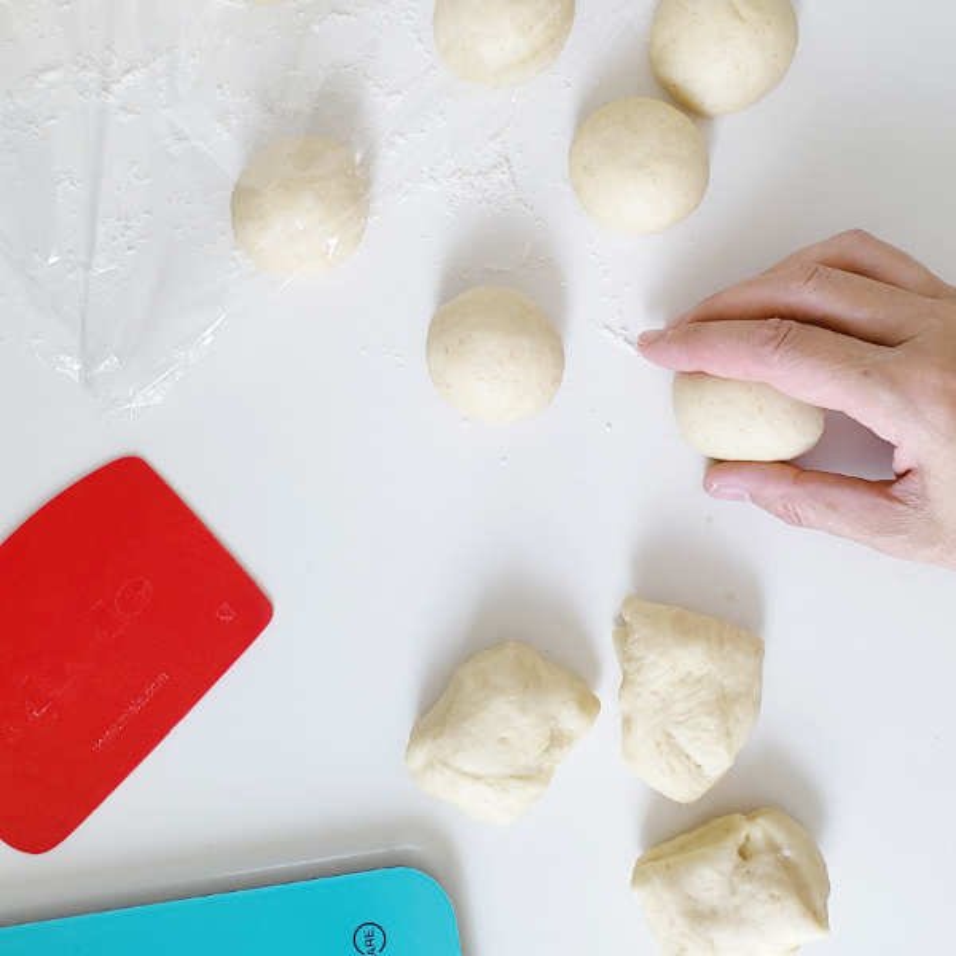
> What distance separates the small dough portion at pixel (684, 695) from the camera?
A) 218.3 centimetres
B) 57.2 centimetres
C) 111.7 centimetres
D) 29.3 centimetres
B
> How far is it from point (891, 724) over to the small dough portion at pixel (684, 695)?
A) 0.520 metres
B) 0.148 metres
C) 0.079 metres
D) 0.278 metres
C
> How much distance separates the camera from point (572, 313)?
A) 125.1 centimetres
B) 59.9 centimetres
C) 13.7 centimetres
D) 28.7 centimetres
B
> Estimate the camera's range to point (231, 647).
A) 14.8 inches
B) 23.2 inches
B
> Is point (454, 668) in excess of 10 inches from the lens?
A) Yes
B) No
A
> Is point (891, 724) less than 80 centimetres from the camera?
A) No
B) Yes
B
